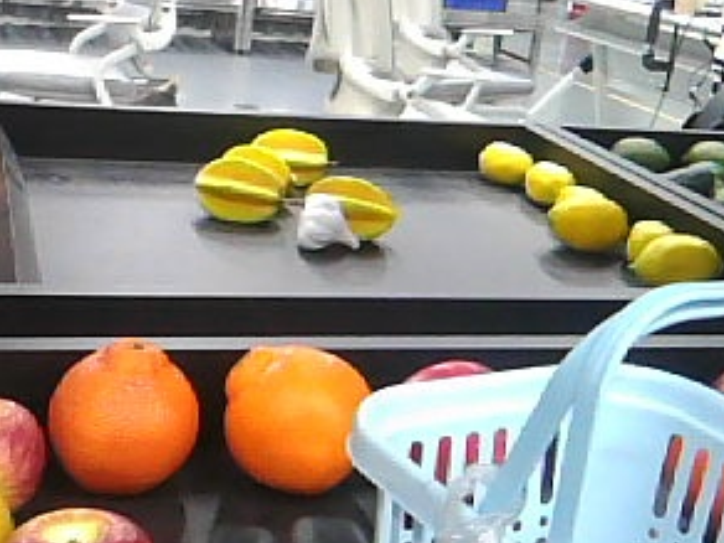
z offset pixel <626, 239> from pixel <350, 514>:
645mm
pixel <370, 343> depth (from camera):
862mm
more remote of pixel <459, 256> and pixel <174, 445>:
pixel <459, 256>
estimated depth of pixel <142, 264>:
1189mm
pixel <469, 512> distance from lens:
450mm
